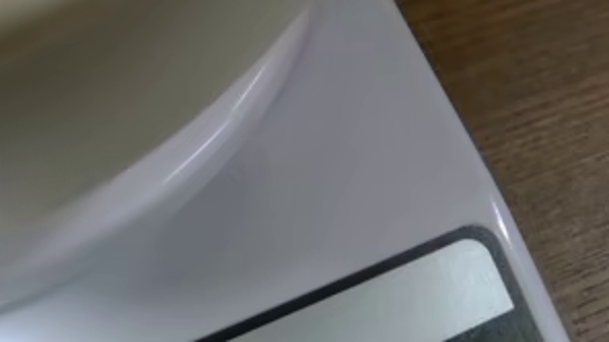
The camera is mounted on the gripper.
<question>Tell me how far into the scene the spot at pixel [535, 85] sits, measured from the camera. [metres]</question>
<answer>0.15</answer>
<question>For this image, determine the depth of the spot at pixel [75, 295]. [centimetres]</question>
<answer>10</answer>
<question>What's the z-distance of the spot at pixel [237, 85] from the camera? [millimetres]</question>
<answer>113</answer>
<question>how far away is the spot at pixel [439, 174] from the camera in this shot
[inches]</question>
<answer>4</answer>
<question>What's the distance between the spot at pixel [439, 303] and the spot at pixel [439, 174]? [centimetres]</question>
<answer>2</answer>
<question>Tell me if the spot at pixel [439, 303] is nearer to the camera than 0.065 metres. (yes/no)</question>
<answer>No</answer>
